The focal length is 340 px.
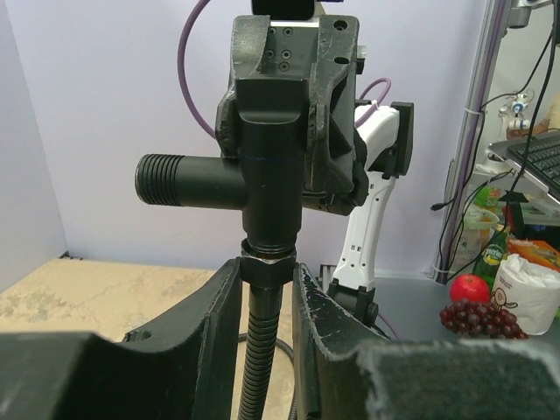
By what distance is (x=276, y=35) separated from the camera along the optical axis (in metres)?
0.208

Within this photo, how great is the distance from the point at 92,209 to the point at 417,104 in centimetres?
87.5

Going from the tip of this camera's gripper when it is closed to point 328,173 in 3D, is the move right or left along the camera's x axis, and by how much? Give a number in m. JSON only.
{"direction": "right", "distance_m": 0.027}

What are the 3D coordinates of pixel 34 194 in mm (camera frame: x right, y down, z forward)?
(-641, -46, 861)

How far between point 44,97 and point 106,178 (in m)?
0.238

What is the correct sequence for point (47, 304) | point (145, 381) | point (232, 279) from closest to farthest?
point (145, 381) < point (232, 279) < point (47, 304)

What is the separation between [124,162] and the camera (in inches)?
34.32

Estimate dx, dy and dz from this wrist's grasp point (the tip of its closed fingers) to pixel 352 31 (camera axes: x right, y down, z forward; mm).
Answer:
(45, -126, 41)

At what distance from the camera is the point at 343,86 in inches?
7.41

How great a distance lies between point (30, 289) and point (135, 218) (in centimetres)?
28.6

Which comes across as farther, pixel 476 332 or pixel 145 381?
pixel 476 332

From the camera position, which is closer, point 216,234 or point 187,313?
point 187,313

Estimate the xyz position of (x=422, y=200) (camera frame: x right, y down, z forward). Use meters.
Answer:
(0.330, -0.029, 0.821)

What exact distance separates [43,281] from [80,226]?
0.614ft

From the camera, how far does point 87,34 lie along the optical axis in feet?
2.499

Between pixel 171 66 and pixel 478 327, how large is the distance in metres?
0.843

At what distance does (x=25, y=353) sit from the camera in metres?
0.032

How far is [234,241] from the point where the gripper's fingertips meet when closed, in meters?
0.784

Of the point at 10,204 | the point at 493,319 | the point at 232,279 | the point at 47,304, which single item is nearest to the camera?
the point at 232,279

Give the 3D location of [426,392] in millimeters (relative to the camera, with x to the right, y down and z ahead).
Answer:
(13, 16, 30)

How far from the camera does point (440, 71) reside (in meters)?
0.711

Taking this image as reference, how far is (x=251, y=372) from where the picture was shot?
0.144 meters

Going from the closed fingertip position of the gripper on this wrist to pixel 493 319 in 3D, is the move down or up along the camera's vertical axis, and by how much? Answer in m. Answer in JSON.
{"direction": "down", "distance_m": 0.180}

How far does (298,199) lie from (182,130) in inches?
30.31

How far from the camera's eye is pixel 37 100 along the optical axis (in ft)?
2.742

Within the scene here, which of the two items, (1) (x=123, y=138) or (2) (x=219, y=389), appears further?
(1) (x=123, y=138)

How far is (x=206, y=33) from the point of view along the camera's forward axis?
2.403ft
